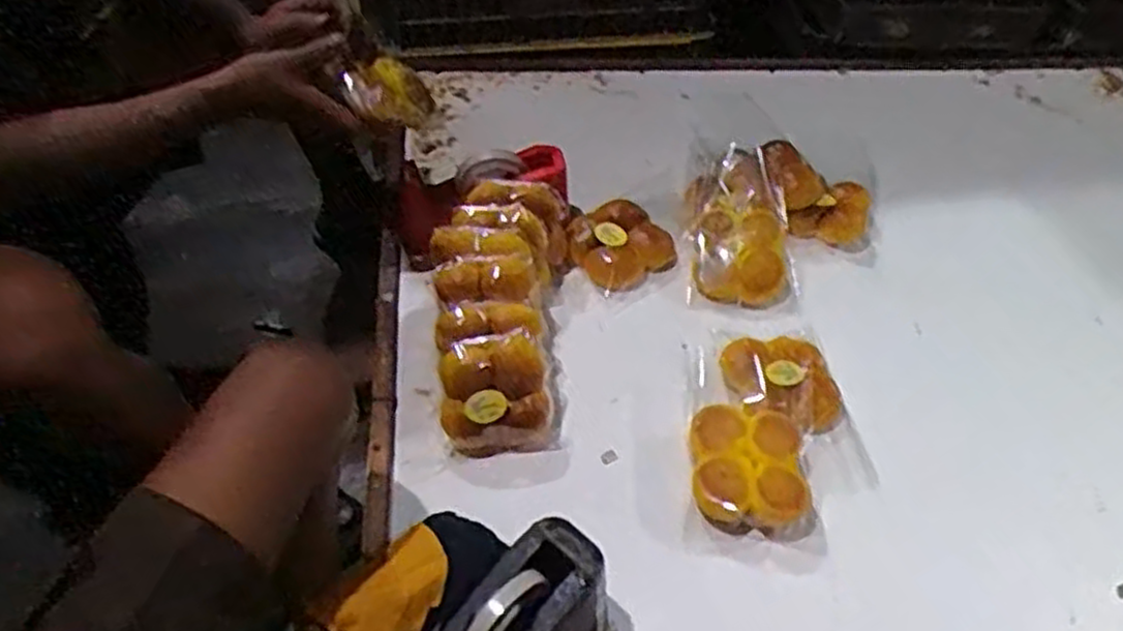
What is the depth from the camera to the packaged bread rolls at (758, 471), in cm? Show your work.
Edge pixels: (745, 404), (745, 534)
Real span parallel to the image plane ≈ 12.2 cm
Apparent span = 534 - 404 = 130 px
Focal length ≈ 810 px
Depth = focal length * real span / apparent span = 810 * 12.2 / 130 = 76.0 cm
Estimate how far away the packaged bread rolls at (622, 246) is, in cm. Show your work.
Edge pixels: (579, 267), (657, 224)
Real span parallel to the image plane ≈ 10.6 cm
Apparent span = sqrt((657 - 579)^2 + (267 - 224)^2) = 89 px
Depth = focal length * real span / apparent span = 810 * 10.6 / 89 = 96.5 cm
